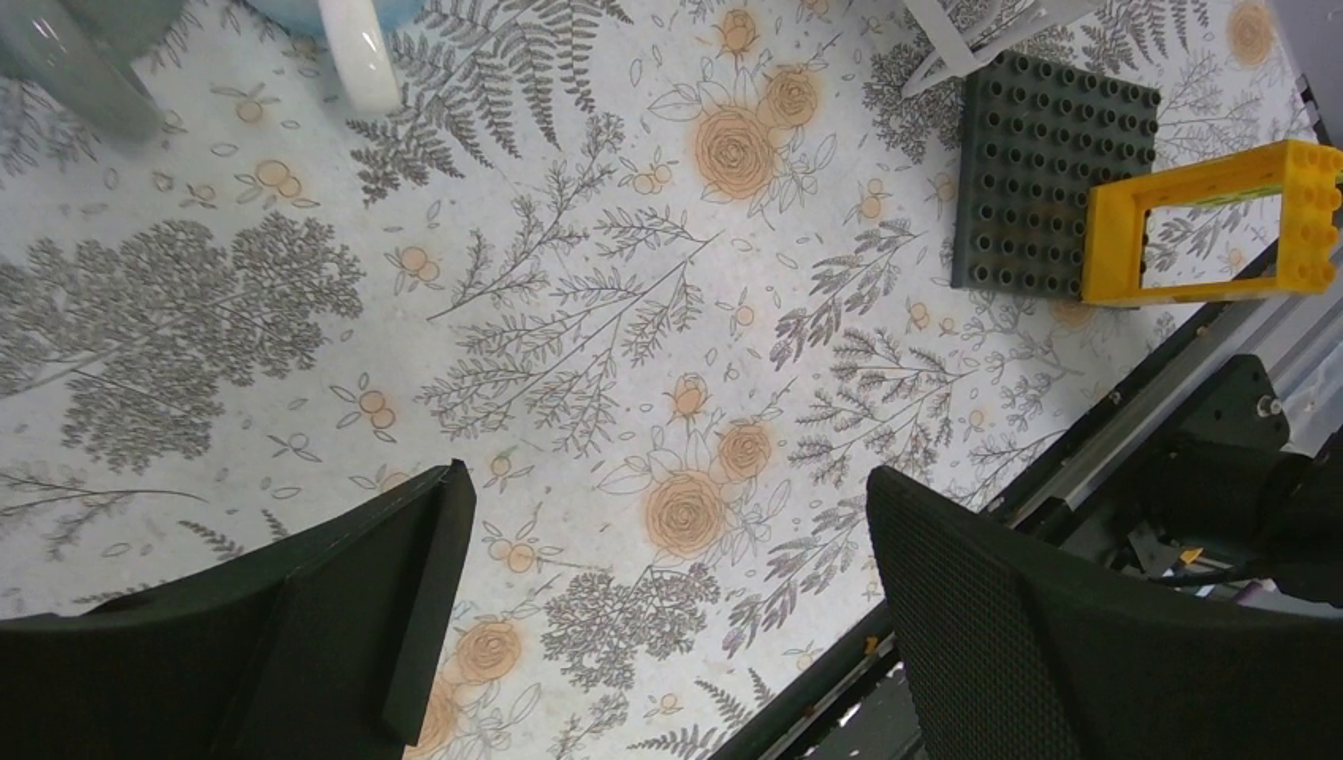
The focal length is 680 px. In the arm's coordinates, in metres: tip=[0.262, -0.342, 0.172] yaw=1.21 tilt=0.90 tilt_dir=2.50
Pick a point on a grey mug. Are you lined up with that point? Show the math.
Grey mug: at (72, 40)
Spot straight below the gripper: (547, 422)
Gap right in the image ≈ -0.141 m
Gap up in the image ≈ 0.113 m
Image right, in the arm's axes = (cos(yaw), sin(yaw)) = (cos(1.21), sin(1.21)) = (0.353, 0.936)
Image up, in the arm's axes = (-sin(yaw), cos(yaw)) = (-0.936, 0.353)
Move = gap right × image right + gap up × image up = -0.141 × (0.353, 0.936) + 0.113 × (-0.936, 0.353) = (-0.156, -0.092) m
Goal = tip + move = (0.262, -0.342) + (-0.156, -0.092) = (0.106, -0.434) m
Distance to move = √((-0.156)² + (-0.092)²) = 0.181 m
Lined up (within 0.02 m)? 0.181 ≥ 0.02, so no
